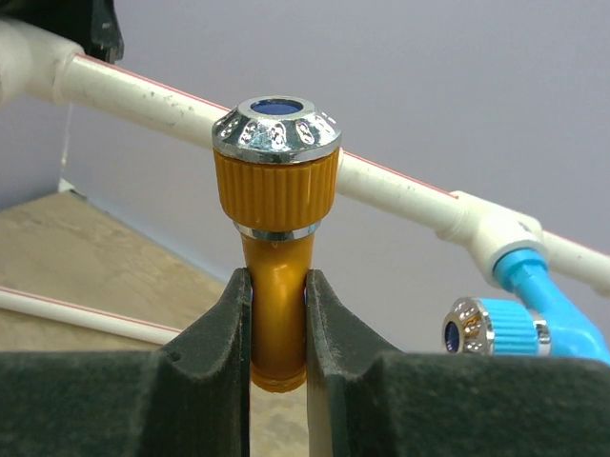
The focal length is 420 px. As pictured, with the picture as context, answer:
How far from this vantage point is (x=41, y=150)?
28.02 inches

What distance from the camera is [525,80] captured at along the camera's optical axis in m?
0.505

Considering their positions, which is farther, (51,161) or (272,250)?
(51,161)

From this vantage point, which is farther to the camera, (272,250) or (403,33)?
(403,33)

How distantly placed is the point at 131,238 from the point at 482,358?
2.494 feet

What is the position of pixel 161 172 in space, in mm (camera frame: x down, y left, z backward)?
(-97, 251, -713)

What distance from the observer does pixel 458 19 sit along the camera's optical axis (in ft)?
1.649

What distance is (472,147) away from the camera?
21.64 inches

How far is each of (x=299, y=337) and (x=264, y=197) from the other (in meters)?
0.048

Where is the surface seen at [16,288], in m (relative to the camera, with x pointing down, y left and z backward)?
(0.080, 0.390, -0.535)

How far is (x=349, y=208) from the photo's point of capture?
63.1 centimetres

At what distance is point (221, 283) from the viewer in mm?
724

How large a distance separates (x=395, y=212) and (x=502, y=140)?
351 mm

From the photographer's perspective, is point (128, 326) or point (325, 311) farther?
point (128, 326)

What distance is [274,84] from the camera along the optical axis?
1.969ft

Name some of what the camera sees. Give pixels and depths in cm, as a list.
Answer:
- light blue faucet (555, 319): 19.5 cm
- orange-yellow faucet (277, 189): 11.1 cm

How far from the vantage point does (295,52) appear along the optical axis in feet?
1.888
